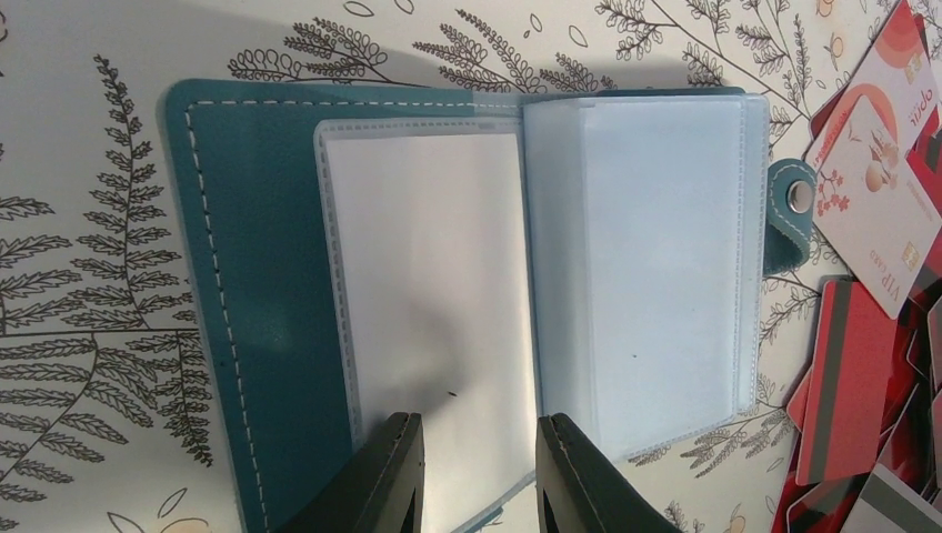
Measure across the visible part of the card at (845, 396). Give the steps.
Real size ≈ 8.4 cm
Edge pixels: (834, 479), (862, 287)
Apparent size = sqrt((862 - 834)^2 + (479 - 287)^2) = 194 px
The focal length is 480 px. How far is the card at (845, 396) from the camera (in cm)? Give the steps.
Depth = focal length * real size / apparent size = 480 * 8.4 / 194 = 20.8 cm
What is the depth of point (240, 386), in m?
0.105
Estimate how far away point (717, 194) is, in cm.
13.0
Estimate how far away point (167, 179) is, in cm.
8.9
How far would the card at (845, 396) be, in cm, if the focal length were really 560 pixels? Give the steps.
Depth = focal length * real size / apparent size = 560 * 8.4 / 194 = 24.2 cm
